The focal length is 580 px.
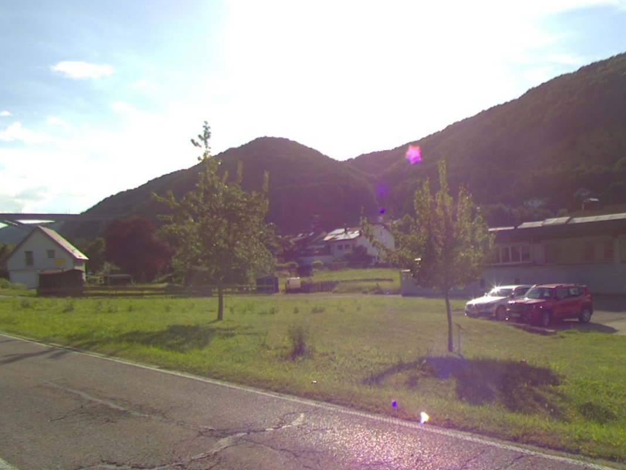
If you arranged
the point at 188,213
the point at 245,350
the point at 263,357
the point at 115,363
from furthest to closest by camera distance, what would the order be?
the point at 188,213 > the point at 245,350 > the point at 263,357 > the point at 115,363

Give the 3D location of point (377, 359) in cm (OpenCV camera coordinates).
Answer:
(125, 234, 1112)

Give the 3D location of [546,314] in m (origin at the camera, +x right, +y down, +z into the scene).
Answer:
(9.52, 3.13, 22.70)

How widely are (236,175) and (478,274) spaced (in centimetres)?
1120

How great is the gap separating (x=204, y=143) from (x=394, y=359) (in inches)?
553

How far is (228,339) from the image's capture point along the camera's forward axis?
1515 centimetres

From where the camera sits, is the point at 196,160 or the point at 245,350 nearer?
the point at 245,350

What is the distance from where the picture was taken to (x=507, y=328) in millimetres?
21230

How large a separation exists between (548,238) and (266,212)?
25.7 m

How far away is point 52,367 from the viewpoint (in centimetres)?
933

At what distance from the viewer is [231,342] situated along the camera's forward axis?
14.3 metres

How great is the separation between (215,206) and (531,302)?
42.6ft

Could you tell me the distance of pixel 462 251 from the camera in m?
13.8

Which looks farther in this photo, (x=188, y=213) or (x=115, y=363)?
(x=188, y=213)

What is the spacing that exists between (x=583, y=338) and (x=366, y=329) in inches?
302

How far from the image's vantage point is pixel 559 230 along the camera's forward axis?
38.1m

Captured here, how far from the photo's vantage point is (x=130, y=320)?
2173 cm

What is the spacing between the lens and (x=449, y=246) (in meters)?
14.0

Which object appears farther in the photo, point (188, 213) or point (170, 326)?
point (188, 213)

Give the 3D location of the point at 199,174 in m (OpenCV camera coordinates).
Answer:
(-4.09, -2.13, 22.13)

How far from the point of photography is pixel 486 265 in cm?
1295

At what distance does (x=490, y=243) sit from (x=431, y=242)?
4.70 ft

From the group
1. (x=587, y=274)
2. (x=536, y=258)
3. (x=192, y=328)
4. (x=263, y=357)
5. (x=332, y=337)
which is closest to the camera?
(x=263, y=357)
